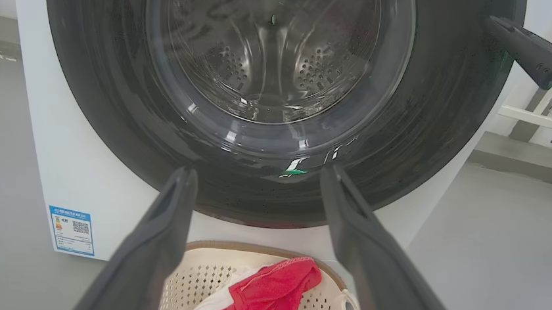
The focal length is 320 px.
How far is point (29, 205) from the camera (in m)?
0.651
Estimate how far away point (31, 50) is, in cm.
37.9
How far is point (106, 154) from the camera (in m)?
0.446
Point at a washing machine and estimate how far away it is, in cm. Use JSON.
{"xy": [255, 43], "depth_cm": 39.8}
